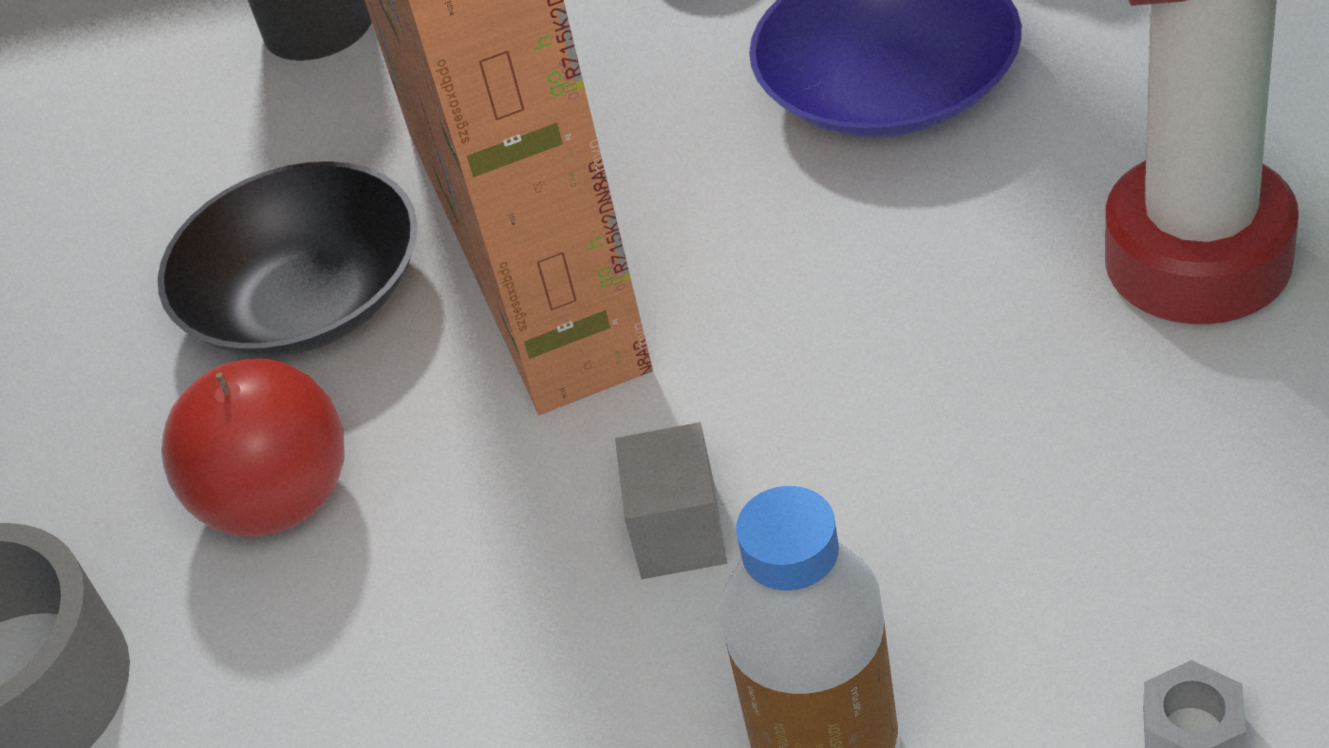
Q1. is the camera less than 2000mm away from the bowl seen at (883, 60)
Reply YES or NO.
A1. YES

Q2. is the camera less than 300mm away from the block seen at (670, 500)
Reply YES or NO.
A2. NO

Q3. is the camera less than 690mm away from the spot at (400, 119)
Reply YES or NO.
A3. NO

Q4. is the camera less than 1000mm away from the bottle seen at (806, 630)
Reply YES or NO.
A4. YES

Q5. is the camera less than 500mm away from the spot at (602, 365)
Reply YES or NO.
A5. NO

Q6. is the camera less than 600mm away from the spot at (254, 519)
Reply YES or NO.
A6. NO

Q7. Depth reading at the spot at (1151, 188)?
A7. Its depth is about 770mm.

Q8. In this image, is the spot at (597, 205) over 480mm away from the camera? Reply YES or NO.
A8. YES

